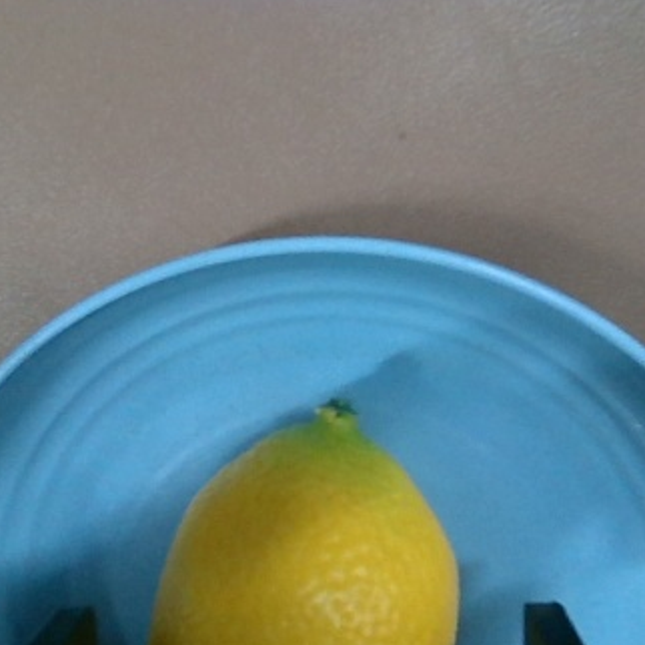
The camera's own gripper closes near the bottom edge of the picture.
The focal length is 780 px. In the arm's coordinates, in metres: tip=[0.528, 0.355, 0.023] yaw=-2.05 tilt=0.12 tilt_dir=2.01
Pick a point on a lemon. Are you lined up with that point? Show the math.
Lemon: pixel (303, 633)
Spot straight below the gripper: (312, 619)
Error right in the image: about 0.003 m
Error up in the image: about 0.020 m
Image right, in the arm's axes = (cos(yaw), sin(yaw)) = (cos(-2.05), sin(-2.05)) = (-0.461, -0.887)
Image up, in the arm's axes = (-sin(yaw), cos(yaw)) = (0.887, -0.461)
Move = error right * image right + error up * image up = 0.003 * (-0.461, -0.887) + 0.020 * (0.887, -0.461) = (0.016, -0.012) m
New position = tip + move = (0.528, 0.355) + (0.016, -0.012) = (0.544, 0.343) m
Length of the move = sqrt(0.016^2 + (-0.012)^2) = 0.02000 m
Lined up (within 0.02 m)? 0.02000 >= 0.02, so no
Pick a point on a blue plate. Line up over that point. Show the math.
Blue plate: pixel (583, 483)
Spot straight below the gripper: (312, 619)
Error right in the image: about 0.057 m
Error up in the image: about 0.027 m
Image right, in the arm's axes = (cos(yaw), sin(yaw)) = (cos(-2.05), sin(-2.05)) = (-0.461, -0.887)
Image up, in the arm's axes = (-sin(yaw), cos(yaw)) = (0.887, -0.461)
Move = error right * image right + error up * image up = 0.057 * (-0.461, -0.887) + 0.027 * (0.887, -0.461) = (-0.002, -0.063) m
New position = tip + move = (0.528, 0.355) + (-0.002, -0.063) = (0.526, 0.292) m
Length of the move = sqrt((-0.002)^2 + (-0.063)^2) = 0.063 m
Lined up already (within 0.02 m)? 0.063 >= 0.02, so no
